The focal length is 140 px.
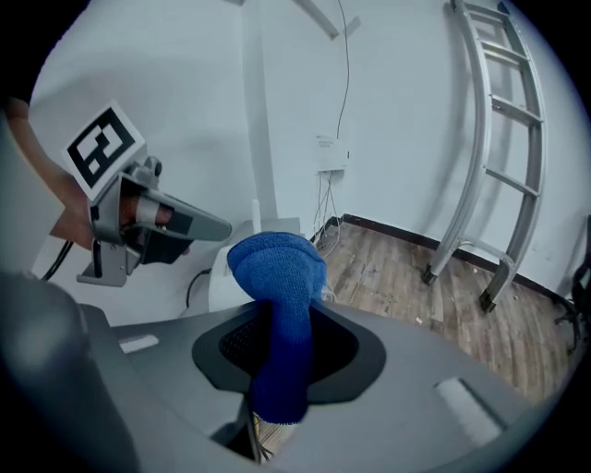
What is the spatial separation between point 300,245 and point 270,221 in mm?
414

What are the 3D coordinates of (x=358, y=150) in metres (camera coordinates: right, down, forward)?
(0.461, -0.606, 0.861)

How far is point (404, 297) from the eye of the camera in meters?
0.574

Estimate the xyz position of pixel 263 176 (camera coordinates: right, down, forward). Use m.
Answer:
(-0.123, -0.230, 0.527)

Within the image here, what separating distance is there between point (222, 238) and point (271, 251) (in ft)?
0.294

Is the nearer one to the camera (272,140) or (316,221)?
(272,140)

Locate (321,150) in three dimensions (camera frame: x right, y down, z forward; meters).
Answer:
(0.152, -0.471, 0.701)

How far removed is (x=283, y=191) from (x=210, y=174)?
11.32 inches

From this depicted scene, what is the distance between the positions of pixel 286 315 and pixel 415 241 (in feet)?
4.026

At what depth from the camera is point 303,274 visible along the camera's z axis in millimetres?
105

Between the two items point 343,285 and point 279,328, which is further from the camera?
point 343,285

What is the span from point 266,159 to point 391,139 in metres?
0.841

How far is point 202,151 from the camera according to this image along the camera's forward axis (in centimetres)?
36.9

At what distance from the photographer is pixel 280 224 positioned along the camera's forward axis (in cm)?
48.8

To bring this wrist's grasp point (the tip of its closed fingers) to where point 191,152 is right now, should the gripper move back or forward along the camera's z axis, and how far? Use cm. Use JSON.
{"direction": "forward", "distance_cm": 23.8}

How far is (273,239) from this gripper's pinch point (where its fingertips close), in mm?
50

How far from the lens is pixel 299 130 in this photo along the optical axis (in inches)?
20.93

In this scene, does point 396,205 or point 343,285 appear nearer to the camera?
point 343,285

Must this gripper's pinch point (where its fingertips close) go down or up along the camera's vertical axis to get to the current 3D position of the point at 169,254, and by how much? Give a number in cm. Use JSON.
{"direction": "up", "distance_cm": 2.8}

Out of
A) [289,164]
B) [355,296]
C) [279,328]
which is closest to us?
[279,328]

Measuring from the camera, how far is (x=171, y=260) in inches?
5.63

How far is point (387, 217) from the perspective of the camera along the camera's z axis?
96.0cm

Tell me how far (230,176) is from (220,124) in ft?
0.639

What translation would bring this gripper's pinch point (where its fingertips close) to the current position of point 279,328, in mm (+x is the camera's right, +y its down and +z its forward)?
(-4, 15, -17)

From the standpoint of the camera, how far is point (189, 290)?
320 mm

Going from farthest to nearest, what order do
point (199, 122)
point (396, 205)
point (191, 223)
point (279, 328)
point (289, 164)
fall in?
point (396, 205)
point (289, 164)
point (199, 122)
point (191, 223)
point (279, 328)

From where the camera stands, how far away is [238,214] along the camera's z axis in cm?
56.2
